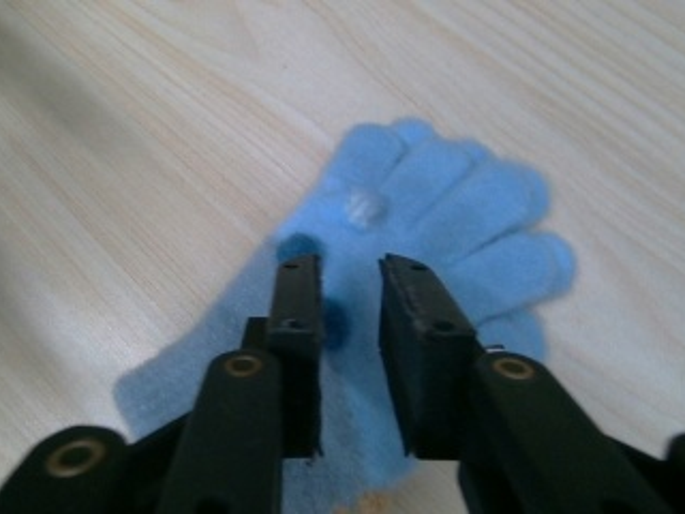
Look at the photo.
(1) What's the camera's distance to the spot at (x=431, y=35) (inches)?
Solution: 6.8
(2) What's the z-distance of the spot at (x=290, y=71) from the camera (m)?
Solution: 0.170
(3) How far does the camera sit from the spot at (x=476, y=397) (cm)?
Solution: 6.7
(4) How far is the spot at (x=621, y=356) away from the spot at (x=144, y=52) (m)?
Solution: 0.196
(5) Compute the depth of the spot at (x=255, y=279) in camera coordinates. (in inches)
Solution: 5.7
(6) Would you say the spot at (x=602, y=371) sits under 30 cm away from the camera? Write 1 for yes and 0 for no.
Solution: 1
